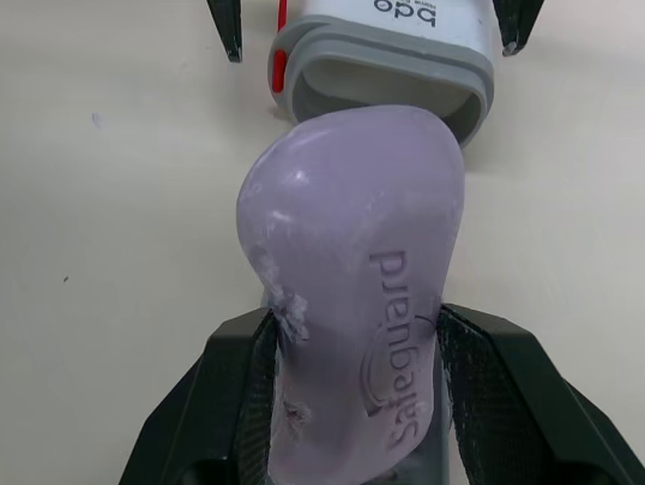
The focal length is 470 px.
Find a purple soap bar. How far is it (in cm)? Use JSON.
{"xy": [350, 207], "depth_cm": 8.2}
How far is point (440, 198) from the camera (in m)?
0.09
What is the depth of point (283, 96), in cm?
16.4
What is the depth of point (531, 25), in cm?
14.0
